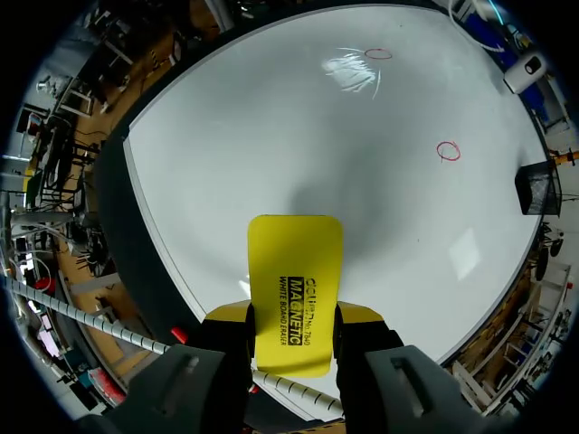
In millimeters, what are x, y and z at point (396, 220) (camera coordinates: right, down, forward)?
(101, -1, 170)

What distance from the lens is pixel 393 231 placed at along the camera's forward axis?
170 mm

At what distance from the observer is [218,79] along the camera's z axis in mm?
184

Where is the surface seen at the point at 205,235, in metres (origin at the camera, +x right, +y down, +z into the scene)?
(-0.093, 0.015, 0.186)

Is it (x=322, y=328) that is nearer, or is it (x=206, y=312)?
(x=322, y=328)

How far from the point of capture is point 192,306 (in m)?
0.19

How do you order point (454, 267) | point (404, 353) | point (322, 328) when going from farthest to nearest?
point (454, 267) → point (322, 328) → point (404, 353)

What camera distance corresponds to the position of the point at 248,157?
0.594 feet

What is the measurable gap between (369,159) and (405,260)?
0.11m

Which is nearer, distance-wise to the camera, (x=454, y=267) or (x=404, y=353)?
(x=404, y=353)

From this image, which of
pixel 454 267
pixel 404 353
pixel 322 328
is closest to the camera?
pixel 404 353

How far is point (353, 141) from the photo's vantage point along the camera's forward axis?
0.17 m

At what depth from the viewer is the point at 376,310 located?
17.2 centimetres

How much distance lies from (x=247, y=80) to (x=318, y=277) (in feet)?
0.75

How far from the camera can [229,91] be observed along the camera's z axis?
18.2cm

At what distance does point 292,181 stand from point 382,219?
0.09 meters

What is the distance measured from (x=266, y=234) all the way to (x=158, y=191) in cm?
19.0

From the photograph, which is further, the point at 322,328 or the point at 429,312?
the point at 429,312

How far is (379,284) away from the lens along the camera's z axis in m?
0.17

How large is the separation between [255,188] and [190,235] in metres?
0.09

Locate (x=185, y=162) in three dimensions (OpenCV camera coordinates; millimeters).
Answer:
(-125, -68, 187)

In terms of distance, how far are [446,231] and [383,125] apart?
13.8 centimetres

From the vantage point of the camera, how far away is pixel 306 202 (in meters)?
0.18
